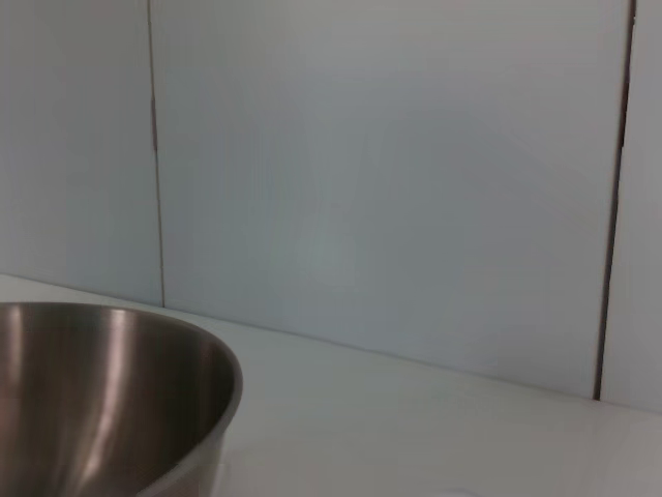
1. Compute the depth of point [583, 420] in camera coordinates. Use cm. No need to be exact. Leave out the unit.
40
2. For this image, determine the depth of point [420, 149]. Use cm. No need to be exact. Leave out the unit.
45
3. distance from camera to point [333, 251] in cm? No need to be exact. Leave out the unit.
51
